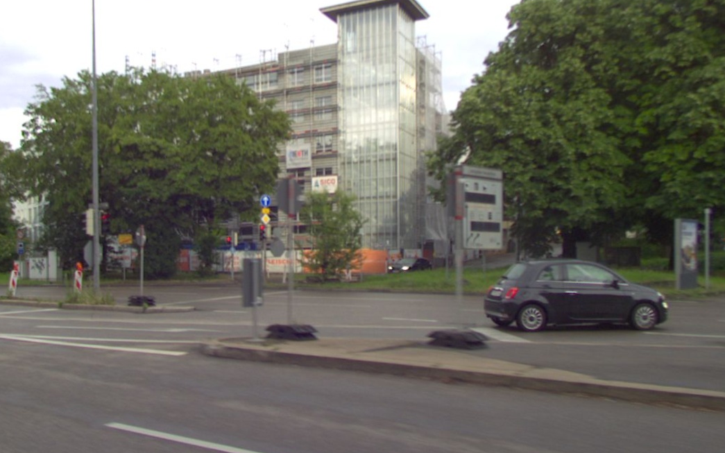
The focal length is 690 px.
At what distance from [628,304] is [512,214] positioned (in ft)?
69.5

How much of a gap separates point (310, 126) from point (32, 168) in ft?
90.5

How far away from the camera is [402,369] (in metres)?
8.33

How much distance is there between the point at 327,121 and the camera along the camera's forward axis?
63234mm

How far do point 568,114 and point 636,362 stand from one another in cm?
2974

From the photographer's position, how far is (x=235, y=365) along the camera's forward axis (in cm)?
920

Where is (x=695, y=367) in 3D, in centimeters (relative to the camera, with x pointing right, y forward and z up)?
(381, 883, -162)

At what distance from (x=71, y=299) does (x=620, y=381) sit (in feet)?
63.4

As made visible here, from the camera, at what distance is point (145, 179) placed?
143 ft

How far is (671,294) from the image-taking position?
25.7 meters

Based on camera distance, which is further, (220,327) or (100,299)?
(100,299)

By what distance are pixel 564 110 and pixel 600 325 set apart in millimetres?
24119

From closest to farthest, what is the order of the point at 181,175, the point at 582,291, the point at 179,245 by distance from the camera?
the point at 582,291, the point at 181,175, the point at 179,245

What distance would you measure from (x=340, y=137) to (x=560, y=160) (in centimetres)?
2796

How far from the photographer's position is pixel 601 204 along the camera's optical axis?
37.0m

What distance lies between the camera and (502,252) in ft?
103

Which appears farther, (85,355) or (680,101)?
(680,101)

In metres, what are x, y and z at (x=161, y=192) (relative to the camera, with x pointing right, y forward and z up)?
(-12.96, 43.33, 2.17)

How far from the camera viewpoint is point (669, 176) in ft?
120

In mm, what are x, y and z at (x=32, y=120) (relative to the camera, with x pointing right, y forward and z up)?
(-22161, 44089, 7058)

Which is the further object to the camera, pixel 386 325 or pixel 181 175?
pixel 181 175

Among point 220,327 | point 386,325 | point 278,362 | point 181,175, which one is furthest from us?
point 181,175

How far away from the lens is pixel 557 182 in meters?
36.3
